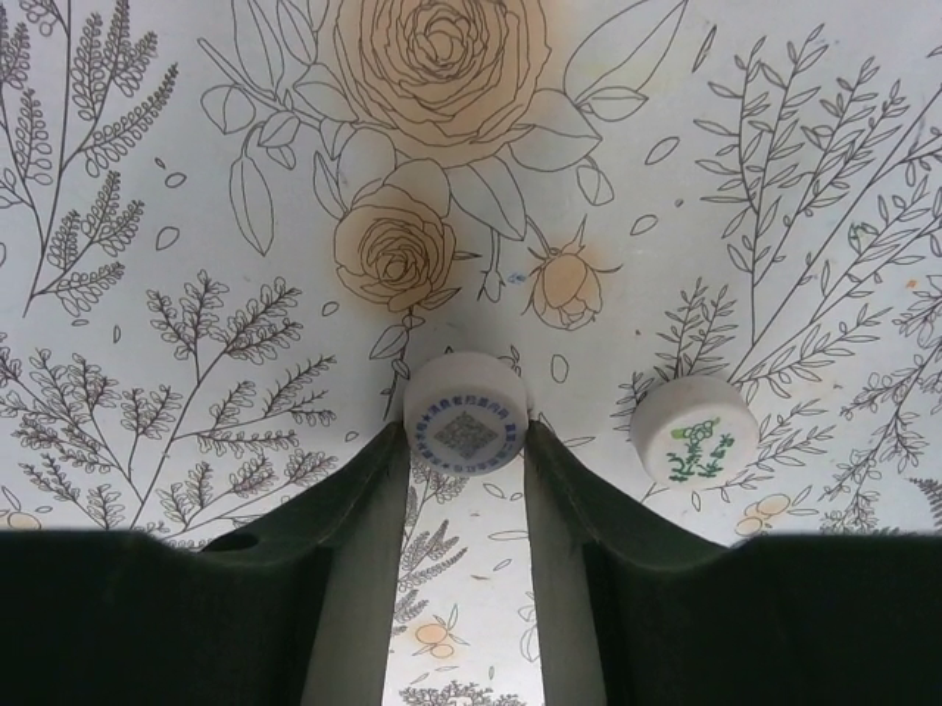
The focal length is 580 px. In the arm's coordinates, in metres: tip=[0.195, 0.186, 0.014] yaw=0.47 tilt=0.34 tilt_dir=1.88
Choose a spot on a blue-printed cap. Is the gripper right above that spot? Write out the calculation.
Blue-printed cap: at (465, 424)
Spot straight below the gripper: (466, 433)
Error right in the picture ≈ -0.001 m
Error up in the picture ≈ 0.009 m
Picture right, in the arm's axes = (cos(yaw), sin(yaw)) = (cos(0.47), sin(0.47)) = (0.892, 0.453)
Picture up, in the arm's axes = (-sin(yaw), cos(yaw)) = (-0.453, 0.892)
Move = error right * picture right + error up * picture up = -0.001 * (0.892, 0.453) + 0.009 * (-0.453, 0.892) = (-0.005, 0.008) m
Goal = tip + move = (0.195, 0.186) + (-0.005, 0.008) = (0.190, 0.194) m
Length of the move = sqrt((-0.005)^2 + 0.008^2) = 0.009 m
Lined up (within 0.02 m)? 0.009 < 0.02, so yes
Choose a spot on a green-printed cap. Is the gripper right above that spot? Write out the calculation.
Green-printed cap: at (693, 428)
Spot straight below the gripper: (466, 433)
Error right in the picture ≈ 0.055 m
Error up in the picture ≈ 0.006 m
Picture right, in the arm's axes = (cos(yaw), sin(yaw)) = (cos(0.47), sin(0.47)) = (0.892, 0.453)
Picture up, in the arm's axes = (-sin(yaw), cos(yaw)) = (-0.453, 0.892)
Move = error right * picture right + error up * picture up = 0.055 * (0.892, 0.453) + 0.006 * (-0.453, 0.892) = (0.046, 0.030) m
Goal = tip + move = (0.195, 0.186) + (0.046, 0.030) = (0.241, 0.216) m
Length of the move = sqrt(0.046^2 + 0.030^2) = 0.055 m
Lined up (within 0.02 m)? 0.055 >= 0.02, so no
